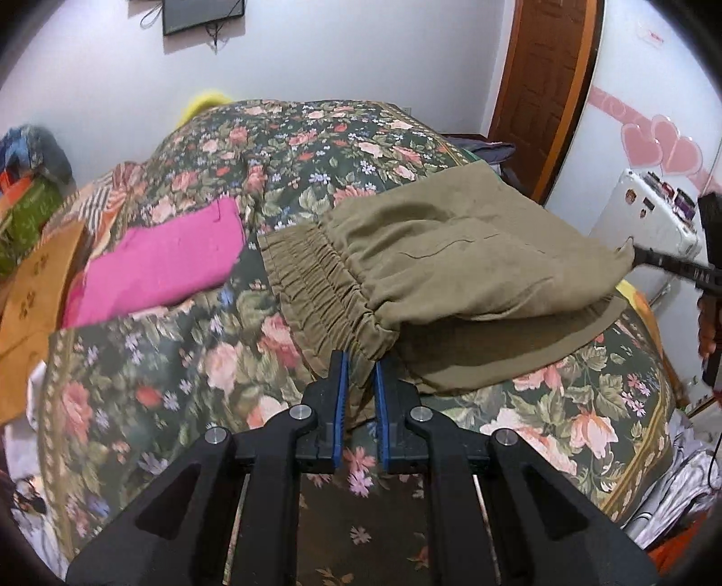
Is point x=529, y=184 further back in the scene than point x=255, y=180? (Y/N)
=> Y
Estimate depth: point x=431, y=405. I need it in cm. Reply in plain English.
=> The camera's distance to point x=431, y=405 comes out to 13.3 cm.
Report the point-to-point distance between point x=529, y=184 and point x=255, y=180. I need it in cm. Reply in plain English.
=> Straight-line distance, point x=529, y=184 to point x=255, y=180: 218.0 cm.
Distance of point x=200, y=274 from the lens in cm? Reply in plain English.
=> The estimated depth of point x=200, y=274 from the camera is 26.0 cm.
